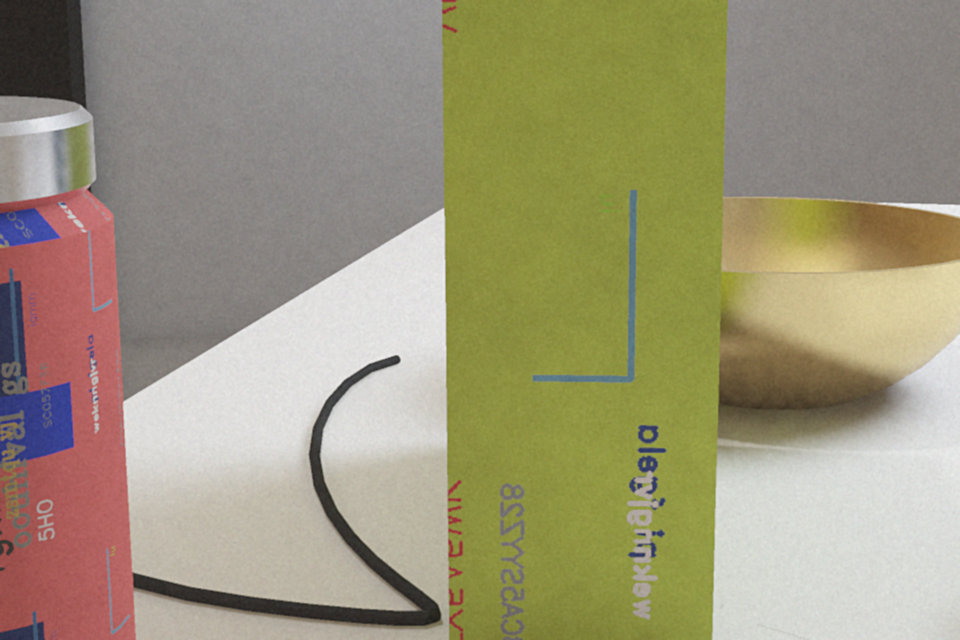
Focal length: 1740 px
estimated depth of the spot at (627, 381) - 413 mm.
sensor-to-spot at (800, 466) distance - 576 mm.
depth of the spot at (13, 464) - 297 mm.
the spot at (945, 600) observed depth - 461 mm.
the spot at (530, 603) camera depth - 427 mm.
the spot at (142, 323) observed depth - 3710 mm.
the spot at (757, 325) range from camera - 594 mm.
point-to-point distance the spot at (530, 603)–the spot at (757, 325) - 199 mm.
